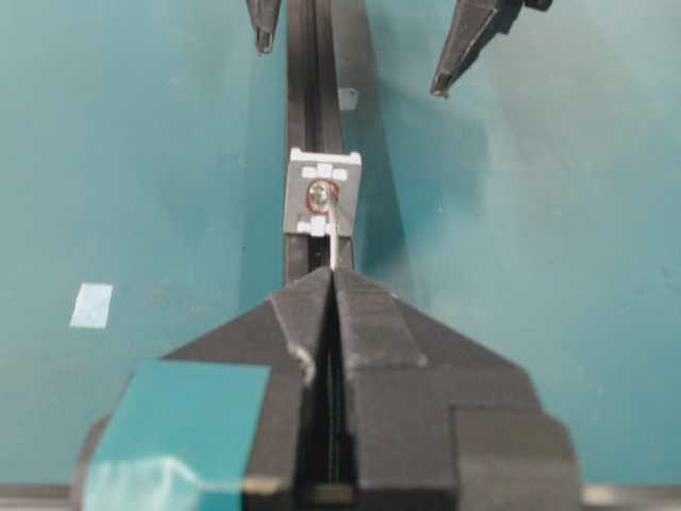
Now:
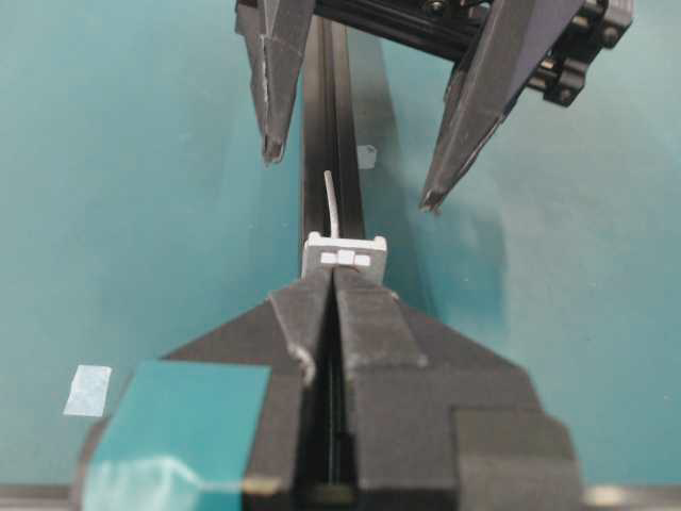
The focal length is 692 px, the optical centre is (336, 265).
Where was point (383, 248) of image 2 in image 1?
[358, 162]
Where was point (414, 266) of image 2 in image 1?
[392, 197]
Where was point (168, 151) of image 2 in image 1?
[159, 95]
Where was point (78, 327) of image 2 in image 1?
[79, 251]
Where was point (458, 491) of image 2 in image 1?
on the gripper
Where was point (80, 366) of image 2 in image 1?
[83, 285]
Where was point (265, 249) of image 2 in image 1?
[252, 183]
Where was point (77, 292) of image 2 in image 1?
[77, 221]
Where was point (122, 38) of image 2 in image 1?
out of view
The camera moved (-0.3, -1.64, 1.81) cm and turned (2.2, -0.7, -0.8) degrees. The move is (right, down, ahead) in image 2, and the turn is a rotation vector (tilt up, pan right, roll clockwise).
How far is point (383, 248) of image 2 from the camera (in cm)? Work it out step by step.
Same point in image 1: (358, 162)
Lens distortion: small
Corrected for the turn = (358, 162) rotated by (-2.2, 0.7, 0.8) degrees = (368, 189)
Disparity in y = 189 - 248 = -59 px
Pixels from centre = 189 - 265 = -76 px
Depth = (focal length * move down - pixels from centre * move ahead) / disparity = (692 * (-1.64) - (-76) * 1.81) / (-59) = (-1134.88 - (-137.56)) / (-59) = -997.32 / (-59) = 16.9 cm
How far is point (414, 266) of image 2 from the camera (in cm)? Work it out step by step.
Same point in image 1: (392, 197)
Lens distortion: small
Corrected for the turn = (392, 197) rotated by (-2.2, 0.7, 0.8) degrees = (401, 225)
Disparity in y = 225 - 266 = -41 px
Pixels from centre = 225 - 265 = -40 px
Depth = (focal length * move down - pixels from centre * move ahead) / disparity = (692 * (-1.64) - (-40) * 1.81) / (-41) = (-1134.88 - (-72.4)) / (-41) = -1062.48 / (-41) = 25.9 cm
